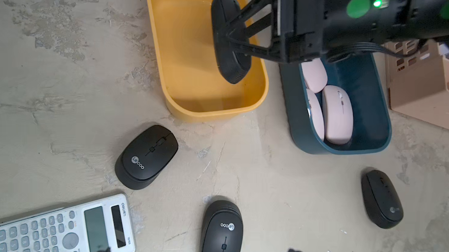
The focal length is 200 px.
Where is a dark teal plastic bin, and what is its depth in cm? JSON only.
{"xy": [353, 74], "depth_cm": 39.9}
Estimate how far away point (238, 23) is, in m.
0.200
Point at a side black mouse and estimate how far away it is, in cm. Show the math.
Pixel: (384, 207)
Edge pixels: (365, 205), (396, 193)
Size in the image = √((396 - 365)² + (205 - 193)²) = 33 px
Real size ≈ 5.7 cm
Distance = focal length · real size / size in the image = 200 · 5.7 / 33 = 34.5 cm
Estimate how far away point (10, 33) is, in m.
0.299
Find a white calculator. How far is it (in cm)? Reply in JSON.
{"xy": [34, 250], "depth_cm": 24.2}
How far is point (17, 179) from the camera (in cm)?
26.5
